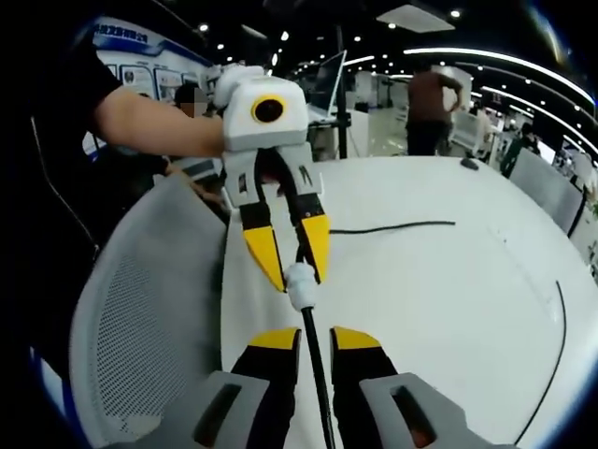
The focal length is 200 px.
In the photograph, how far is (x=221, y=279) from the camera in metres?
0.32

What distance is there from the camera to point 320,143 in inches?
95.83

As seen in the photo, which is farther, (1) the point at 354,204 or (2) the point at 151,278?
(1) the point at 354,204

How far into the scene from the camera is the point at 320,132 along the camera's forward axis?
2.33 meters

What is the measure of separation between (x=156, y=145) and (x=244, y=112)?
19.3cm

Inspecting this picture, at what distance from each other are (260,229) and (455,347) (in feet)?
0.90

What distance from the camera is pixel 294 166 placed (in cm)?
17.1

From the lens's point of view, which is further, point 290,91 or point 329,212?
point 329,212

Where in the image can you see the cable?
[318,375]

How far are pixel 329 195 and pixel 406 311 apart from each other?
31.7 cm

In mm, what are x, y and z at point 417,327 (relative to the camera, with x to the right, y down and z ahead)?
(144, 123, 207)

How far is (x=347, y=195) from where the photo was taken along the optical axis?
462 mm

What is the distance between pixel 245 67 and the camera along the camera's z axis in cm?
13.1

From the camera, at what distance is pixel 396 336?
0.671 feet

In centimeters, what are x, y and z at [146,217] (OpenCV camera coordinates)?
(-23.5, -2.2, 22.0)

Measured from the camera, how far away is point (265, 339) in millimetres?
85

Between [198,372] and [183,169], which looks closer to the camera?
[198,372]

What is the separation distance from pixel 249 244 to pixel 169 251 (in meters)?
0.19
